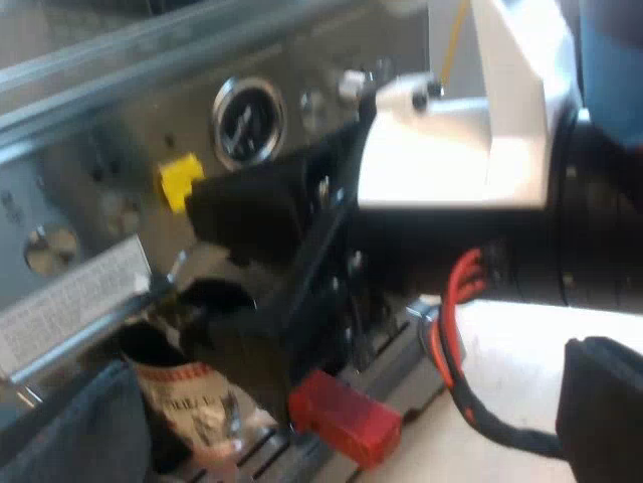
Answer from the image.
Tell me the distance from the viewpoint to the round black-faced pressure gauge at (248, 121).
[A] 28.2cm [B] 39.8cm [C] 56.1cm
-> A
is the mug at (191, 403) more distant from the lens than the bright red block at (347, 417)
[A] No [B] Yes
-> B
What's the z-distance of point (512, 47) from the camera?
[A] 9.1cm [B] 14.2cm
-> B
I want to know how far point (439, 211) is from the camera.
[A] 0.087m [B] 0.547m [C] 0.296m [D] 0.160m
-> D
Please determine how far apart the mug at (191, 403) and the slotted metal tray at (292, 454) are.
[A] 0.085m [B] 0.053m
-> A
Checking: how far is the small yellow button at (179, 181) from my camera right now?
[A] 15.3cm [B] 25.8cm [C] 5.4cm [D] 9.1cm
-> B
